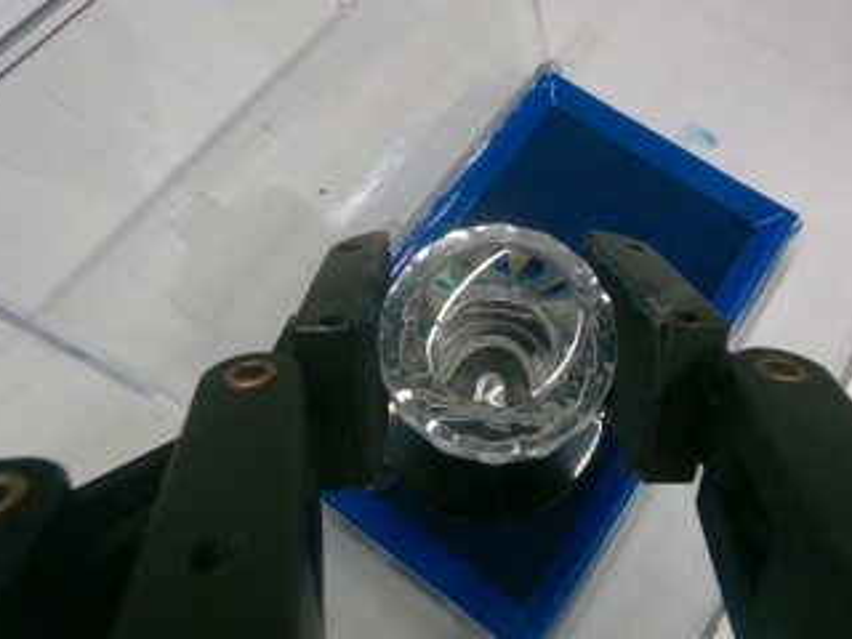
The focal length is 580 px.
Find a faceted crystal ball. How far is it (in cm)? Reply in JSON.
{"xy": [499, 315], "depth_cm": 9.4}
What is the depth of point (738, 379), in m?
0.075
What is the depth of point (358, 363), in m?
0.081
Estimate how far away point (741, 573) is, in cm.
7.0
